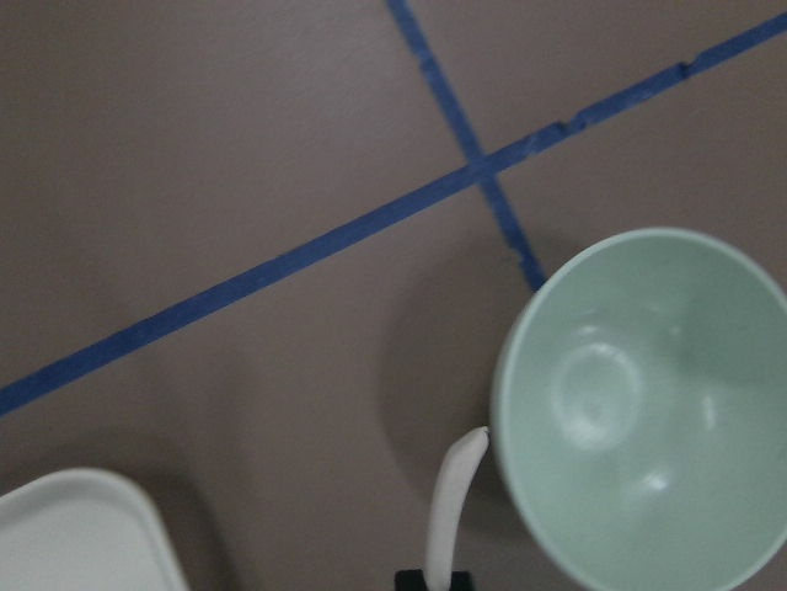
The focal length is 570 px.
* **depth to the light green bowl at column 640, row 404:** 284 mm.
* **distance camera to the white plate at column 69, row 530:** 226 mm.
